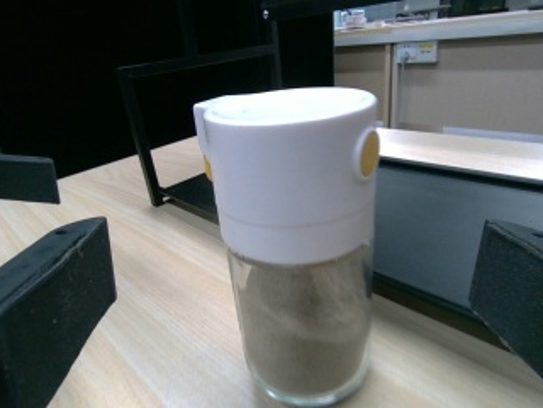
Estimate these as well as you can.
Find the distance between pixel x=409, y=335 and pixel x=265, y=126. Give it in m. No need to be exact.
0.16 meters.

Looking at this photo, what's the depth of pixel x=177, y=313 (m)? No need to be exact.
0.24 meters.

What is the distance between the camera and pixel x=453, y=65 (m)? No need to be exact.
1.42 meters.

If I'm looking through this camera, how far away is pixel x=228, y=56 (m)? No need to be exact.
0.40 meters.

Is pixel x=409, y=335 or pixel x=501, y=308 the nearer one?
Pixel x=501, y=308.

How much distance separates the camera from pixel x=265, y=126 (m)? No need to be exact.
0.11 meters.

